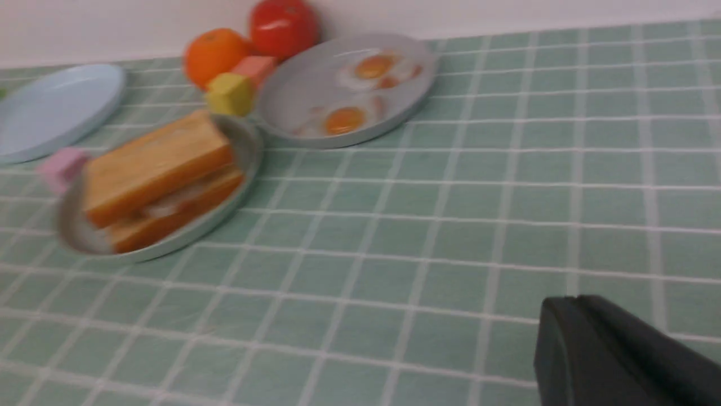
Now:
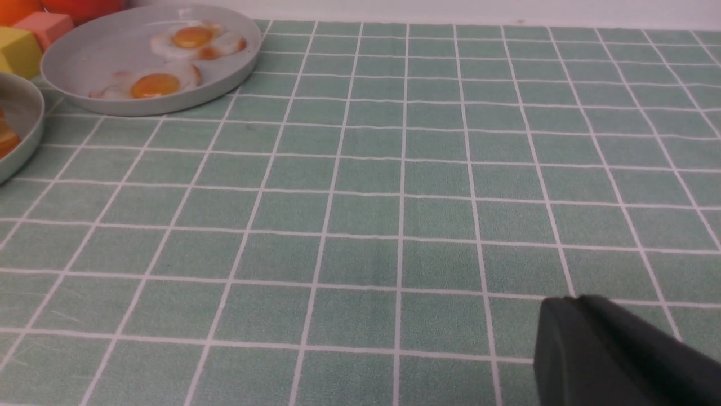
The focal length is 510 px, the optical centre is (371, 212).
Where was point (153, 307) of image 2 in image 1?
[351, 327]
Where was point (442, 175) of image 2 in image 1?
[621, 203]
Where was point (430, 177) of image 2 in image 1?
[608, 205]
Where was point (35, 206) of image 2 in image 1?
[258, 233]
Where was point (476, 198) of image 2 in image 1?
[660, 230]
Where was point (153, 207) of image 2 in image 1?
[347, 235]
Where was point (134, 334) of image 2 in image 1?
[338, 350]
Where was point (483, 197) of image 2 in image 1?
[668, 228]
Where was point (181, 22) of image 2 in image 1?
[362, 52]
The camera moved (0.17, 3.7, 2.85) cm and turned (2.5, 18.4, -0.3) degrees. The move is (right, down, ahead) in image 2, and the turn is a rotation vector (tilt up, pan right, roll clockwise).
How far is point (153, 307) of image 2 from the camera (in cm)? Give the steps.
Same point in image 1: (351, 327)
Lens distortion: small
Corrected for the turn = (351, 327) rotated by (-2.5, -18.4, 0.3) degrees = (177, 359)
Disparity in y = 359 - 307 = 52 px
Pixels from centre = 359 - 212 = 147 px
Depth = (focal length · move down - pixels from centre · move ahead) / disparity = (510 · 3.7 - 147 · 2.85) / 52 = (1887 - 418.95) / 52 = 1468.05 / 52 = 28.2 cm
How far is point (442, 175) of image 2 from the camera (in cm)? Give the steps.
Same point in image 1: (621, 203)
Lens distortion: small
Corrected for the turn = (621, 203) rotated by (-2.5, -18.4, 0.3) degrees = (440, 226)
Disparity in y = 226 - 175 = 51 px
Pixels from centre = 226 - 212 = 14 px
Depth = (focal length · move down - pixels from centre · move ahead) / disparity = (510 · 3.7 - 14 · 2.85) / 51 = (1887 - 39.9) / 51 = 1847.1 / 51 = 36.2 cm
